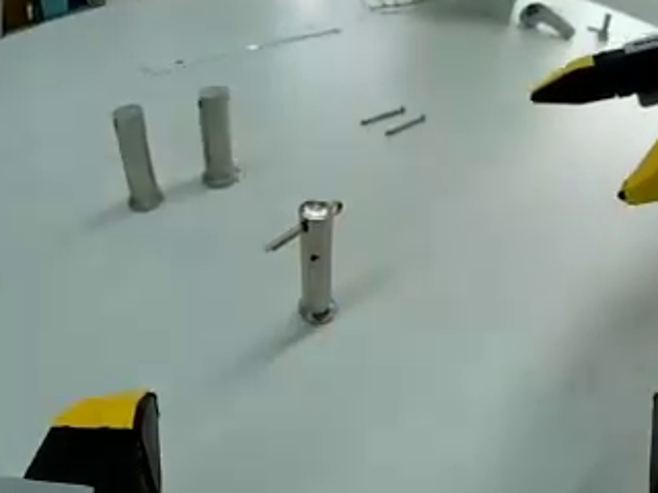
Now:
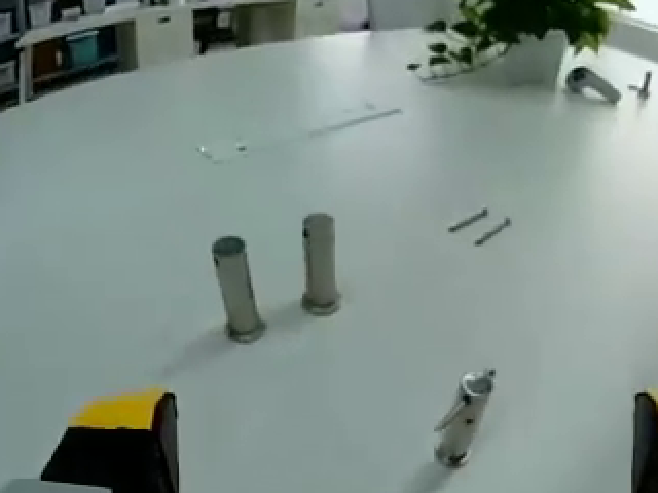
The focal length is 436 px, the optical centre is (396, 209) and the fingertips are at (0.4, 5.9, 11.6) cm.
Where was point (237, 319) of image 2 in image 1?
[137, 190]
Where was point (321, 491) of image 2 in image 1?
[181, 339]
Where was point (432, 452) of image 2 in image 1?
[296, 310]
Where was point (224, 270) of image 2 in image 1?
[124, 139]
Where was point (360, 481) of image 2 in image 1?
[220, 331]
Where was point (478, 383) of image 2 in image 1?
[318, 210]
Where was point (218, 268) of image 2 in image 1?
[119, 137]
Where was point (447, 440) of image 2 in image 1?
[305, 293]
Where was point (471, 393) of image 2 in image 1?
[309, 217]
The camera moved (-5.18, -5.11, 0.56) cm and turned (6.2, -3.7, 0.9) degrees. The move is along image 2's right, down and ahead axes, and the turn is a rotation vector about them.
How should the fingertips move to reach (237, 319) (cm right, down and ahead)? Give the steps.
Match in image 1: (137, 190)
Lens distortion: too large to triangulate
Depth: about 24.0 cm
Right of the camera: about -9.4 cm
Down from the camera: about 6.5 cm
From the fingertips = (right, down, depth) - fingertips = (-9.4, 6.5, 24.0) - (0.4, 5.9, 11.6) = (-9.8, 0.6, 12.4) cm
Between the fingers? no
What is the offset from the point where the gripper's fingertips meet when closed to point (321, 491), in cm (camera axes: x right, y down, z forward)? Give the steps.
Match in image 1: (181, 339)
Lens distortion: too large to triangulate
Depth: about 17.1 cm
Right of the camera: about -3.5 cm
Down from the camera: about 13.3 cm
From the fingertips = (right, down, depth) - fingertips = (-3.5, 13.3, 17.1) - (0.4, 5.9, 11.6) = (-3.9, 7.4, 5.5) cm
Between the fingers? no
